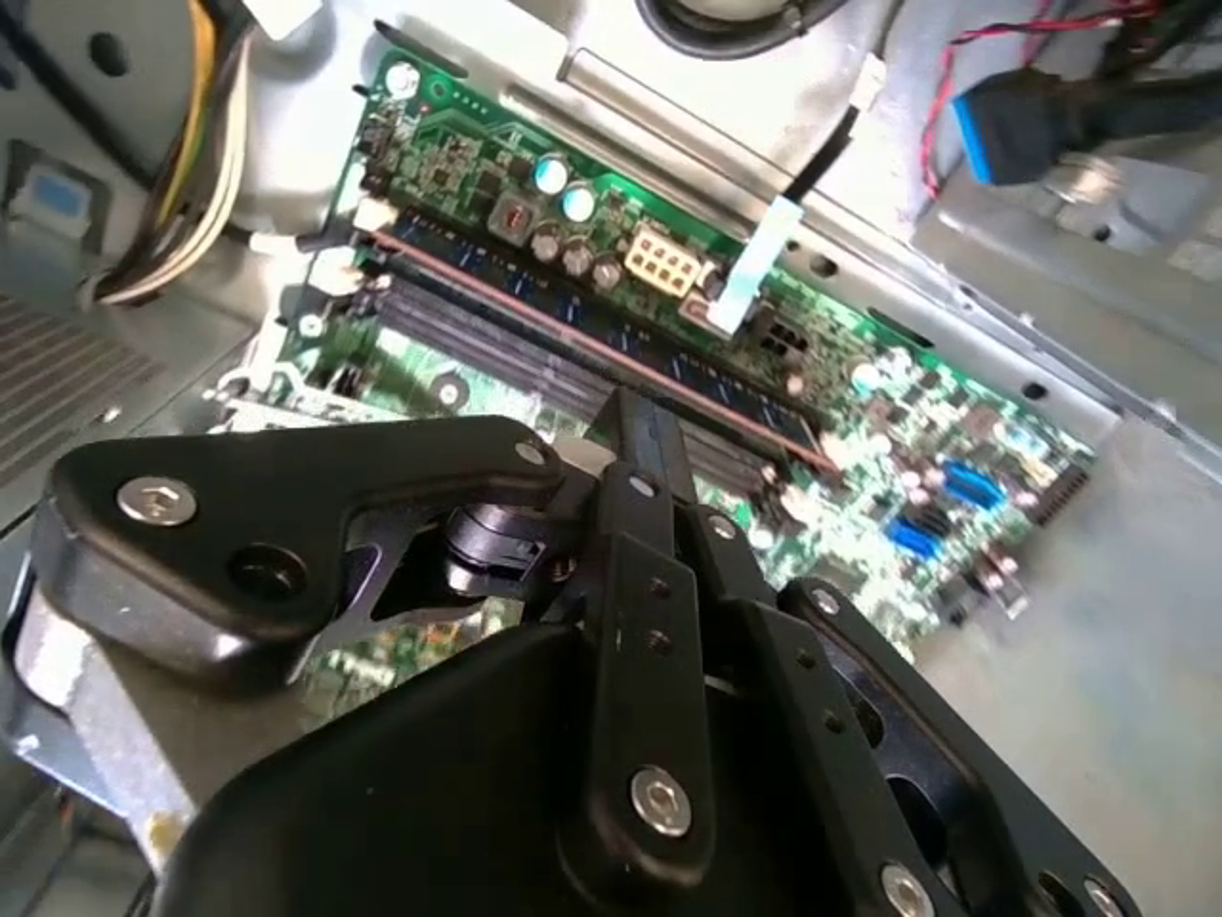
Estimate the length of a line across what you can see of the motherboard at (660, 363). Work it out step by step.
True size ≈ 23.5 cm
Edges: (351, 245), (1055, 515)
Size in pixels = √((1055 − 351)² + (515 − 245)²) = 754 px
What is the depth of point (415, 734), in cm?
6.6
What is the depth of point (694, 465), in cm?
23.6
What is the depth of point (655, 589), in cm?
9.4
